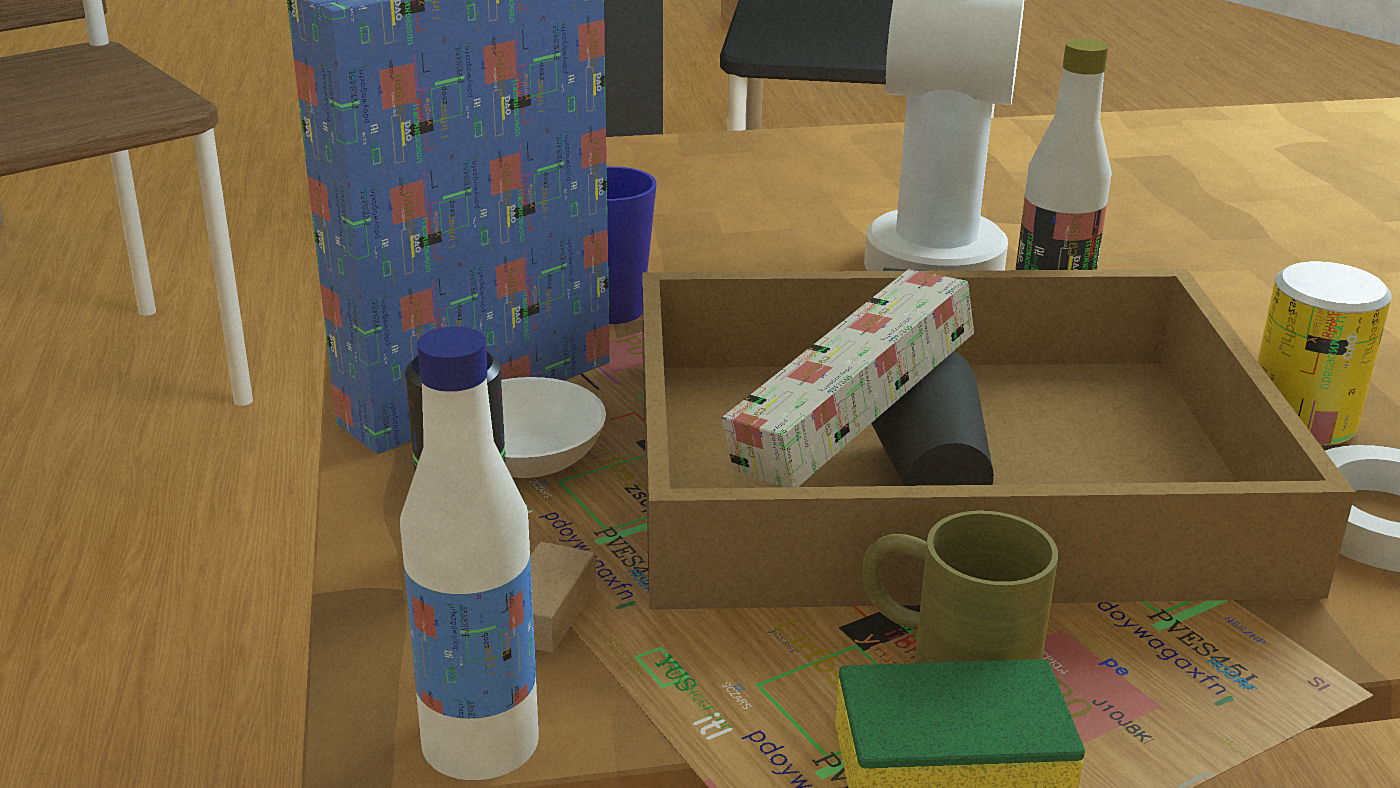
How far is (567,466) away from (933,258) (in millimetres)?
398

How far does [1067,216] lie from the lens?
1128 millimetres

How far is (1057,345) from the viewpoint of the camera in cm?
115.2

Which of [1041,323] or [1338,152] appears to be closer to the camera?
[1041,323]

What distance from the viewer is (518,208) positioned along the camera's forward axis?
1042 millimetres

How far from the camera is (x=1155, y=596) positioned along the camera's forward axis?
35.75 inches

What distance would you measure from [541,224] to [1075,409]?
0.398 m

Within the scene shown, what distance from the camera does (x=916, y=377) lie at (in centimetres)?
97.5

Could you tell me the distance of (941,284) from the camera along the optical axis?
3.274 ft

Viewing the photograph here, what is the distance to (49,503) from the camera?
2098 millimetres

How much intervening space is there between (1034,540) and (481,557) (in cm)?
30.5

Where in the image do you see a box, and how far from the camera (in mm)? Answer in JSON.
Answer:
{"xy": [559, 590], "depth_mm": 869}

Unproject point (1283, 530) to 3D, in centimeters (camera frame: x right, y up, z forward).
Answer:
(33.5, -7.8, 88.9)

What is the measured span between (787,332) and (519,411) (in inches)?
8.22

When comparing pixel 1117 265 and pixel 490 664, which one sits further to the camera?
pixel 1117 265

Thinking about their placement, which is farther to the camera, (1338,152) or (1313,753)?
(1313,753)

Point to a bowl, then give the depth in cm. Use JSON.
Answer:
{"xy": [548, 424], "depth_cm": 106.3}

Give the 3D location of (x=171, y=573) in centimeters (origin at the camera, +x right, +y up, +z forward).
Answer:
(-66.9, -22.7, 196.4)

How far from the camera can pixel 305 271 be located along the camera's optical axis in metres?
2.754
